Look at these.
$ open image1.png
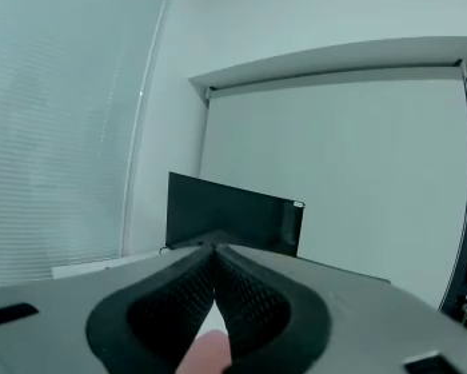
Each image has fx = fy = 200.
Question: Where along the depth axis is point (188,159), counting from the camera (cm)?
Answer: about 125.9 cm

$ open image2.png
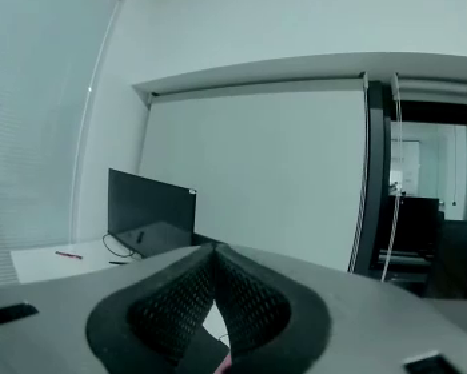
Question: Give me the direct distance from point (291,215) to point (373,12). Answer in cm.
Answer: about 98.3 cm

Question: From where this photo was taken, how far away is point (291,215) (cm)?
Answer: about 93.0 cm

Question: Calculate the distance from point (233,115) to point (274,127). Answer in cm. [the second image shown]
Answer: about 23.4 cm

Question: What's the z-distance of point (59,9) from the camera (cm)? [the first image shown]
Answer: about 47.9 cm

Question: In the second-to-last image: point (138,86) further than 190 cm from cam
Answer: no

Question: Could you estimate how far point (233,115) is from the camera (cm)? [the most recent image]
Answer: about 103.0 cm

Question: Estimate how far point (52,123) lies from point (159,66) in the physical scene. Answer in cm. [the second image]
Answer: about 73.8 cm

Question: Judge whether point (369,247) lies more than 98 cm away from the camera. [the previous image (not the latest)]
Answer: no

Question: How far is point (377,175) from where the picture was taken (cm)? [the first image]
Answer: about 72.5 cm

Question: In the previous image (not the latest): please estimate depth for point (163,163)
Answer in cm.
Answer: about 111.8 cm

